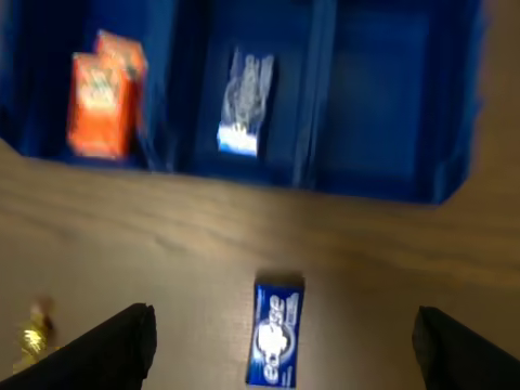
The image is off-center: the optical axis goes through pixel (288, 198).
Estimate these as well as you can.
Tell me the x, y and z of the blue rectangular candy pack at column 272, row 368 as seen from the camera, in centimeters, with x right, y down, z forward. [-1.2, 12.4, 25.7]
